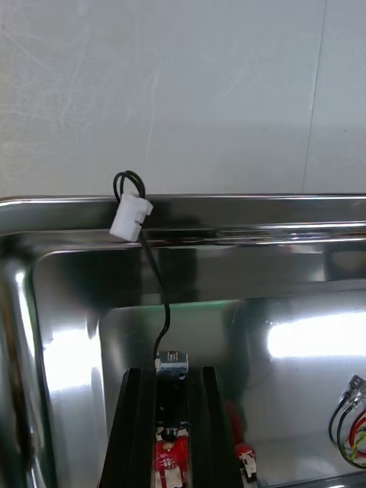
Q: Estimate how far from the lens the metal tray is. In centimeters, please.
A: 16.2 centimetres
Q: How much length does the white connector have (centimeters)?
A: 1.5 centimetres
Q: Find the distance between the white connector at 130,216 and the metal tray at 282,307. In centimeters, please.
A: 10.6 centimetres
